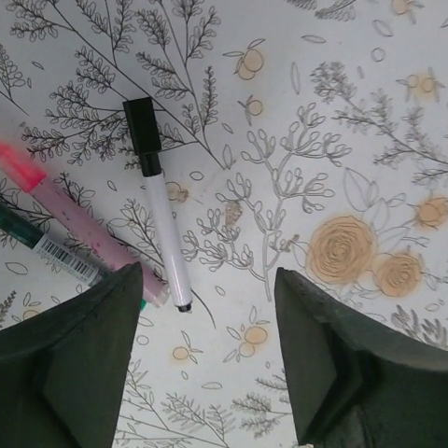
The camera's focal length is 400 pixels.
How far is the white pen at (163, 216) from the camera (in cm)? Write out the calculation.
Actual size ≈ 10.3 cm
Opposite edges: (136, 99), (185, 310)
Size in pixels = √((185 − 136)² + (310 − 99)²) = 217 px
Depth = focal length × actual size ÷ size in pixels = 400 × 10.3 ÷ 217 = 19.0 cm
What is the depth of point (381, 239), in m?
0.22
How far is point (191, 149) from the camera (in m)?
0.19
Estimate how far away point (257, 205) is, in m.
0.20
